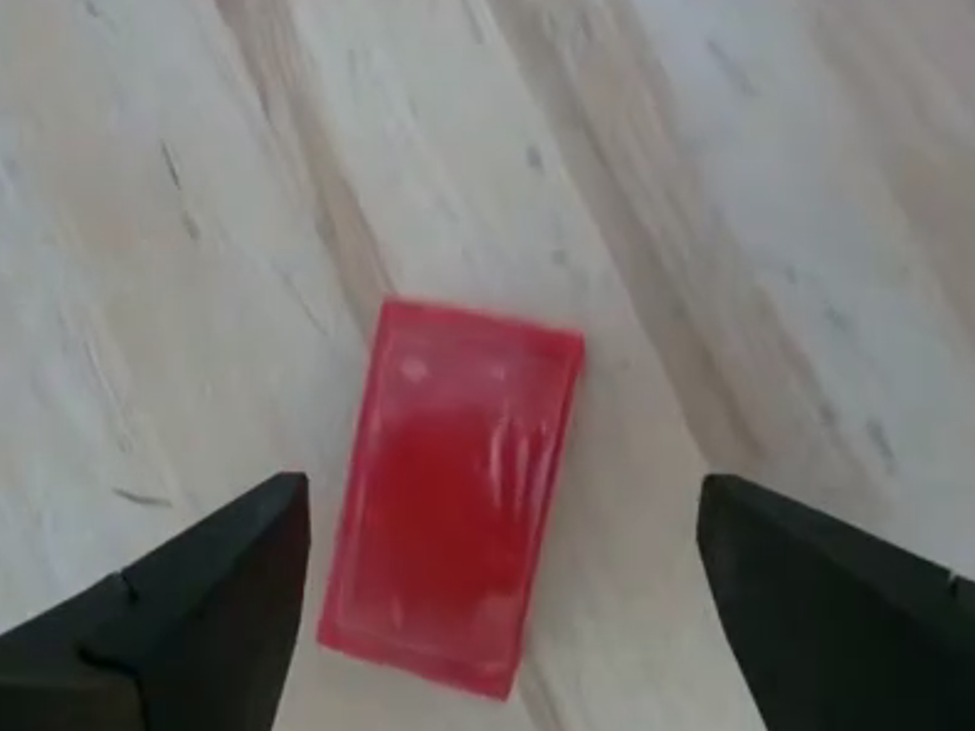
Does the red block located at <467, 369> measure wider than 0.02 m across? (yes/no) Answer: Yes
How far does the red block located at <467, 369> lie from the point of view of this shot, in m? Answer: 0.130 m
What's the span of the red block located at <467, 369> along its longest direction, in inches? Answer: 2.3 in
